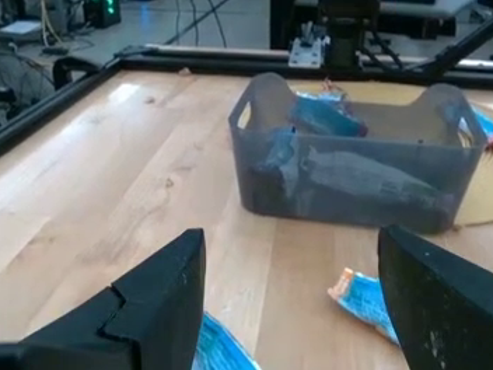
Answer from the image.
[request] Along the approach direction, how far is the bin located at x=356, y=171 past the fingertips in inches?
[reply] 9.0in in the pointing direction.
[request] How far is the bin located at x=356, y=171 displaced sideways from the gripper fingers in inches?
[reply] It's 2.9in right.
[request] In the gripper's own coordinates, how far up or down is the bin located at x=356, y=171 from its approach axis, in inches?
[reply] It's 2.8in down.
